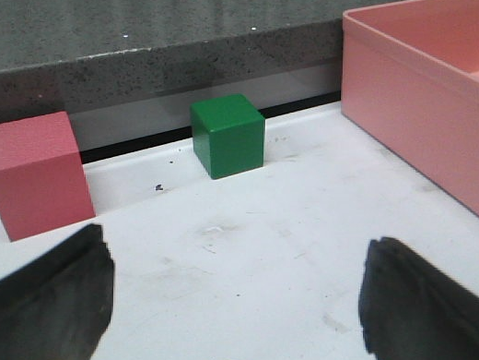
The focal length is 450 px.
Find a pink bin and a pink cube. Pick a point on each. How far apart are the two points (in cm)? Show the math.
Pink bin: pixel (441, 79), depth ≈ 32.5 cm
Pink cube: pixel (31, 172), depth ≈ 29.7 cm
Offset across the image ≈ 28.7 cm
Depth offset = 32.5 − 29.7 = 2.8 cm
Distance = √(offset across the image² + depth offset²) = √(28.7² + 2.8²) = 28.8 cm
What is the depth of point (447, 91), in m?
0.324
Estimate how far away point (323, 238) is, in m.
0.322
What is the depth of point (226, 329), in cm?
26.4
